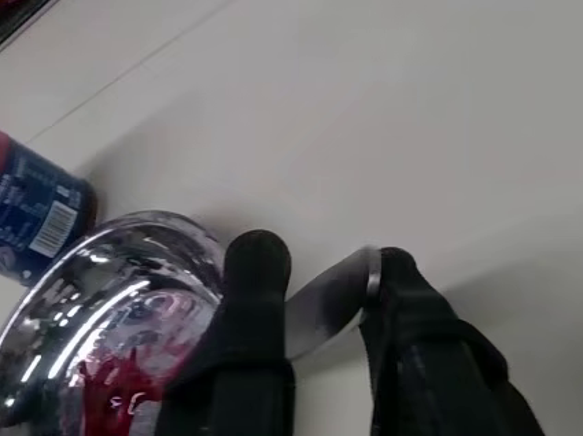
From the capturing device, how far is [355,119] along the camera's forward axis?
0.194 metres

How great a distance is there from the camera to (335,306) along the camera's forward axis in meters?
0.093

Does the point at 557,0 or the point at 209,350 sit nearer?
the point at 209,350

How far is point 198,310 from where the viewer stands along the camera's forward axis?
0.621 feet

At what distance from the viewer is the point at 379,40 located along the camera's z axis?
0.678ft

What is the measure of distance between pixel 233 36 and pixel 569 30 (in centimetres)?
15.2

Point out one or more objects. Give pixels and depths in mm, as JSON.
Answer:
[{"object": "spoon", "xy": [329, 307], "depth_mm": 94}]

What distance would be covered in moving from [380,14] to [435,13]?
0.078ft

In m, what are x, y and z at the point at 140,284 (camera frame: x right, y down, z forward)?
(-0.059, 0.026, 0.209)

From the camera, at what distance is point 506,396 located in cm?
6.8

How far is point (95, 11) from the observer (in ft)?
1.254

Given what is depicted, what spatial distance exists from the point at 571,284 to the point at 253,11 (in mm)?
196

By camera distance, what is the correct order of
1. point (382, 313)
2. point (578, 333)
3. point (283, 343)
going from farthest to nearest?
point (578, 333)
point (382, 313)
point (283, 343)

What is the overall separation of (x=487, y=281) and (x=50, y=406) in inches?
6.73

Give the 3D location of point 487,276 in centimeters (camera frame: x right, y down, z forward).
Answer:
(5.2, 1.6, 14.4)

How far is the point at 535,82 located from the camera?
16.3 centimetres

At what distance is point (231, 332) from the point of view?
0.069 m

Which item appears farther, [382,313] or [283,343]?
[382,313]
